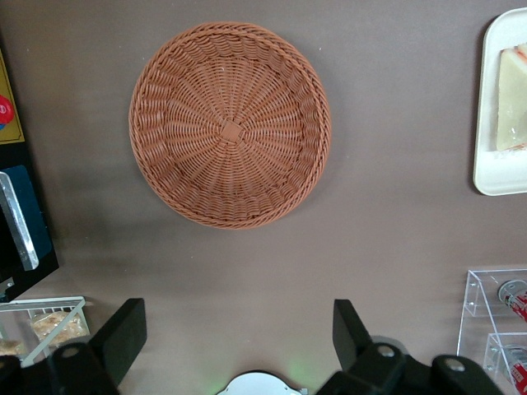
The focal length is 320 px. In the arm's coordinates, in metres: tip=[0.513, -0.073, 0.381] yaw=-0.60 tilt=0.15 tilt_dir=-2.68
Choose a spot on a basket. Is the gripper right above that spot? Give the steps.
Basket: at (231, 123)
Where the gripper would land: (272, 168)
Gap right in the picture ≈ -0.064 m
Gap up in the picture ≈ 0.072 m
Picture right, in the arm's axes = (cos(yaw), sin(yaw)) = (cos(-0.60), sin(-0.60)) = (0.825, -0.565)
Picture up, in the arm's axes = (-sin(yaw), cos(yaw)) = (0.565, 0.825)
Move = gap right × picture right + gap up × picture up = -0.064 × (0.825, -0.565) + 0.072 × (0.565, 0.825) = (-0.012, 0.096) m
Goal = tip + move = (0.513, -0.073) + (-0.012, 0.096) = (0.501, 0.023) m
Length of the move = √((-0.012)² + 0.096²) = 0.097 m
Lined up (within 0.02 m)? 0.097 ≥ 0.02, so no
